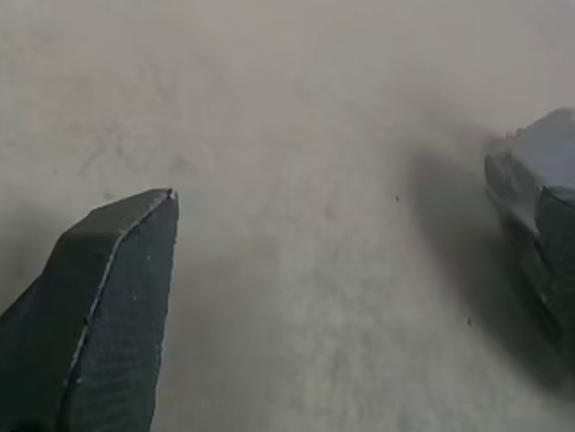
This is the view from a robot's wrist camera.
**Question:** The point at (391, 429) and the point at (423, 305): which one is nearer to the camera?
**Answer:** The point at (391, 429)

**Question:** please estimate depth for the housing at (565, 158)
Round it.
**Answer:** 19 centimeters

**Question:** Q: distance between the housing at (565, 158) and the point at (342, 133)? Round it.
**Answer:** 6 centimeters

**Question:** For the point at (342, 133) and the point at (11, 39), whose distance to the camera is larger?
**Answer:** The point at (342, 133)

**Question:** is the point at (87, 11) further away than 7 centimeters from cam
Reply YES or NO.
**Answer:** YES

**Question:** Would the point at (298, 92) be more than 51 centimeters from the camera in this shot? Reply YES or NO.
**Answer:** NO

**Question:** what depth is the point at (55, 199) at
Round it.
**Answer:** 13 centimeters

